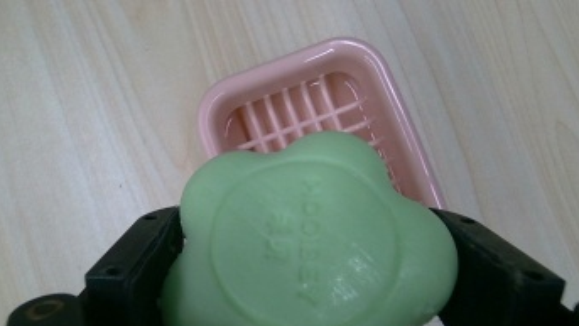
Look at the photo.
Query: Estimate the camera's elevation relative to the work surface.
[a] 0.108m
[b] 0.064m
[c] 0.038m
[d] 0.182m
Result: d
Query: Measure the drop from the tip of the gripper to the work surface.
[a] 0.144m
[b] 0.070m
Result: b
